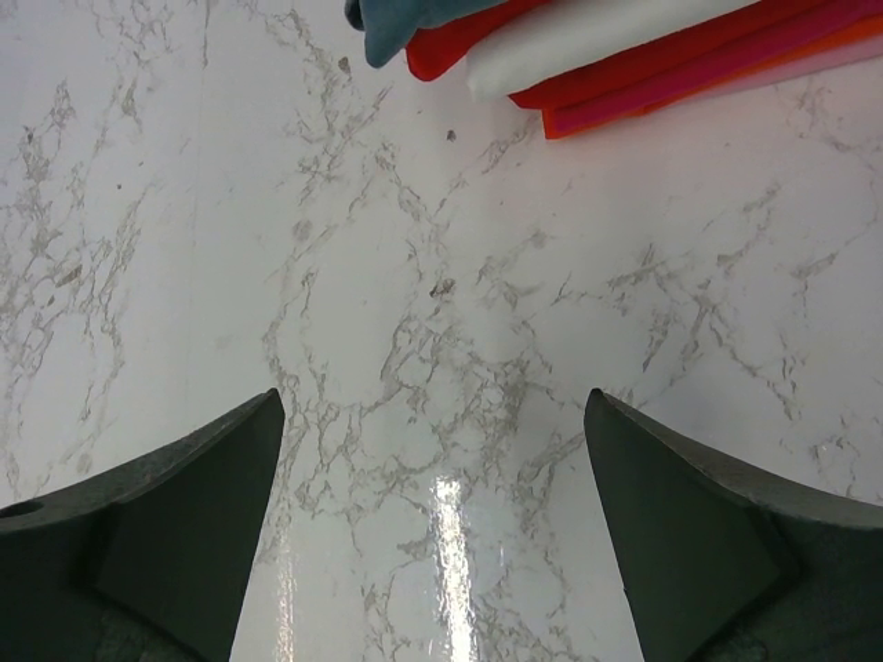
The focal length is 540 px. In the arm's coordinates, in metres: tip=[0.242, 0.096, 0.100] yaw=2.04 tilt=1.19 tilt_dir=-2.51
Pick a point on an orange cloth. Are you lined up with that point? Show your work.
Orange cloth: at (860, 31)
Spot straight below the gripper: (515, 436)
Offset right in the picture ≈ 0.145 m
Offset up in the picture ≈ 0.143 m
Picture right, in the arm's axes = (cos(yaw), sin(yaw)) = (cos(2.04), sin(2.04)) = (-0.452, 0.892)
Picture up, in the arm's axes = (-sin(yaw), cos(yaw)) = (-0.892, -0.452)
Move = offset right × picture right + offset up × picture up = 0.145 × (-0.452, 0.892) + 0.143 × (-0.892, -0.452) = (-0.193, 0.065) m
Target = tip + move = (0.242, 0.096) + (-0.193, 0.065) = (0.049, 0.161) m
Length of the move = √((-0.193)² + 0.065²) = 0.204 m
Lined up (within 0.02 m)? 0.204 ≥ 0.02, so no
